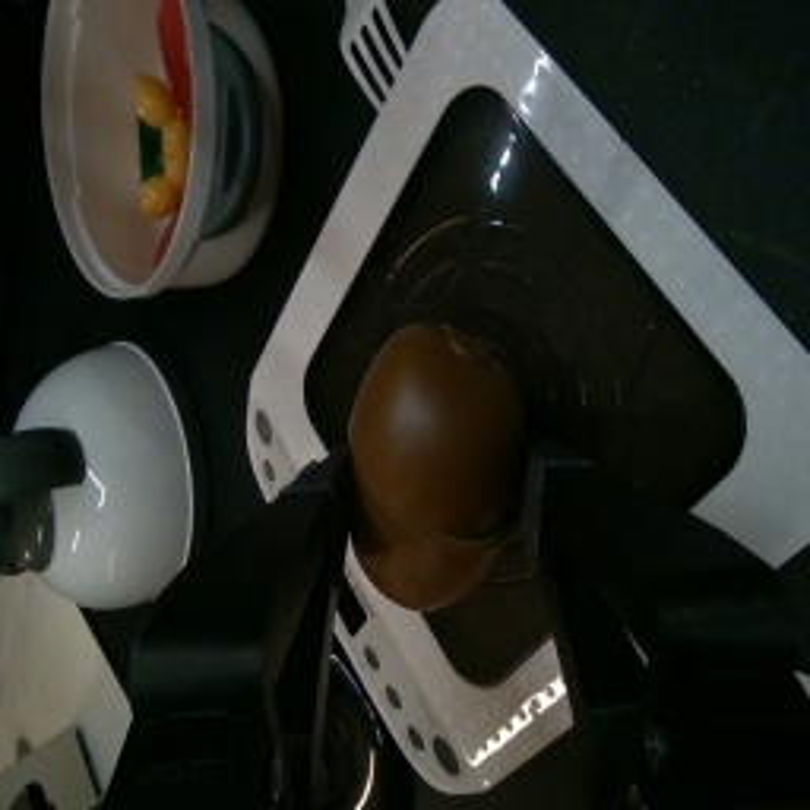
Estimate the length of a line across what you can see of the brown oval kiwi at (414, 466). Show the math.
True size ≈ 4.2 cm
Edges: (352, 466), (520, 466)
Size in pixels = 520 - 352 = 168 px
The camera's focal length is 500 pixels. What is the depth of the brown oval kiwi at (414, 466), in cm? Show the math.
Depth = focal length × true size / size in pixels = 500 × 4.2 / 168 = 12.5 cm
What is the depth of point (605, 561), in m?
0.09
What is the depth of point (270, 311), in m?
0.24
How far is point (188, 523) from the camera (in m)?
0.27
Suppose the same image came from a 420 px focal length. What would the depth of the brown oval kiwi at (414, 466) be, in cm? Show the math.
Depth = focal length × true size / size in pixels = 420 × 4.2 / 168 = 10.5 cm
